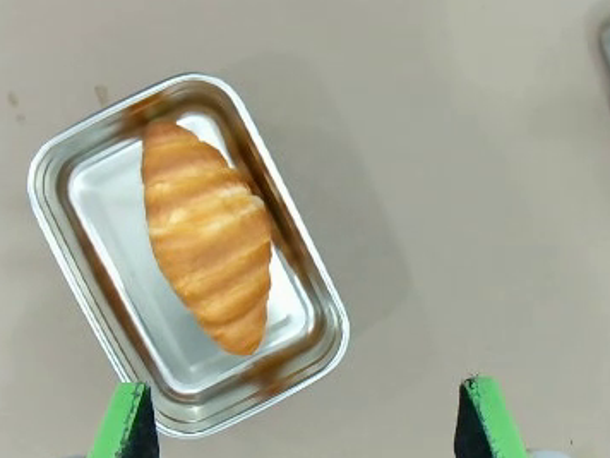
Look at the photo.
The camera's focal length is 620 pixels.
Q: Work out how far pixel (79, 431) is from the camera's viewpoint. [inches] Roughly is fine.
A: Looks like 15 inches.
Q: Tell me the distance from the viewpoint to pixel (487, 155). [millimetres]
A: I'd estimate 407 millimetres.
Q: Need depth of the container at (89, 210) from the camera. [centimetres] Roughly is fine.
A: Looks like 37 centimetres.
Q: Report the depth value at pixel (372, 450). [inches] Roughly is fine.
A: 16 inches from the camera.
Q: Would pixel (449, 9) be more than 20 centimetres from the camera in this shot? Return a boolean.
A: true
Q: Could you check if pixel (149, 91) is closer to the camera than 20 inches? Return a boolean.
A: true
